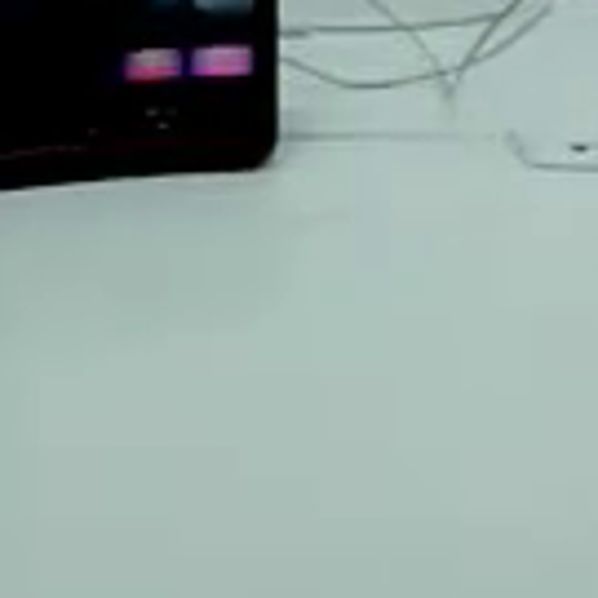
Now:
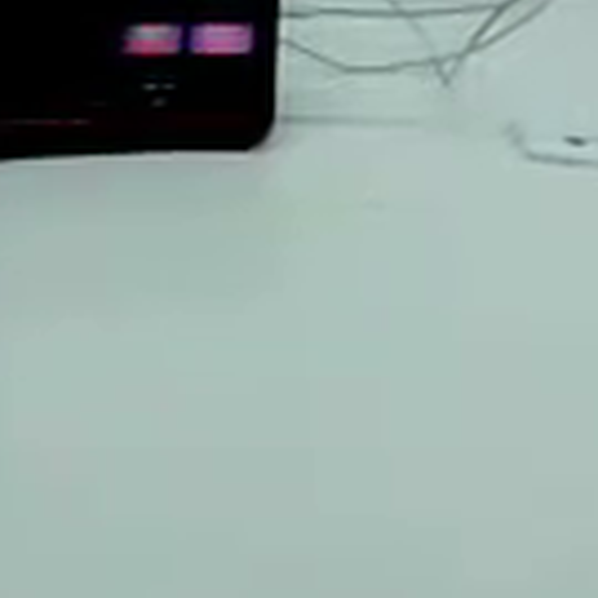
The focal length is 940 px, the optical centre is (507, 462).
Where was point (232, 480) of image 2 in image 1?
[236, 493]
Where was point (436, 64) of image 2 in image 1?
[438, 76]
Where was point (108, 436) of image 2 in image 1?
[114, 453]
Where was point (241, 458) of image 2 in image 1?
[245, 471]
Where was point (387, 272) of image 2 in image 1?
[391, 283]
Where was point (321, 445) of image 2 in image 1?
[325, 455]
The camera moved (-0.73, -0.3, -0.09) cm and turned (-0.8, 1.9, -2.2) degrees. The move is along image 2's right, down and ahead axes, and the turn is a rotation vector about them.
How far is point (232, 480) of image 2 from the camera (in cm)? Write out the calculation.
Same point in image 1: (236, 493)
Lens distortion: too large to triangulate
Depth by eye ≈ 23.2 cm
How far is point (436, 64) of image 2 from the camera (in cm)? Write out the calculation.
Same point in image 1: (438, 76)
Lens distortion: too large to triangulate
Depth by eye ≈ 57.6 cm
